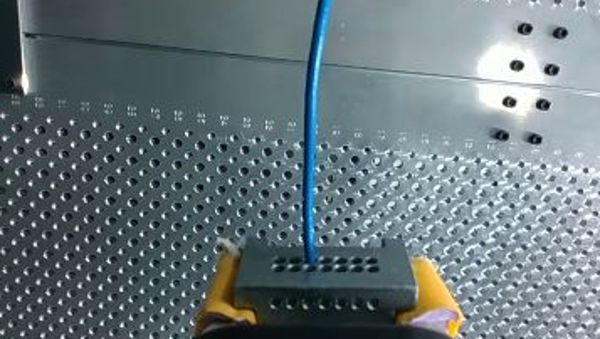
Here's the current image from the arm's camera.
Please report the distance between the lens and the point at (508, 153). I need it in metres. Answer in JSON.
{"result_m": 0.454}
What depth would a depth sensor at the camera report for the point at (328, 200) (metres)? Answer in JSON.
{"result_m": 0.473}
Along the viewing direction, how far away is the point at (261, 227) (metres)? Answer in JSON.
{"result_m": 0.477}
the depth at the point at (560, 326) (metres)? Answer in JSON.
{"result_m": 0.498}
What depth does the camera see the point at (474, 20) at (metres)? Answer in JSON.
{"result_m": 0.425}
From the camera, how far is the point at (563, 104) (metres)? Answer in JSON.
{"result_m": 0.441}
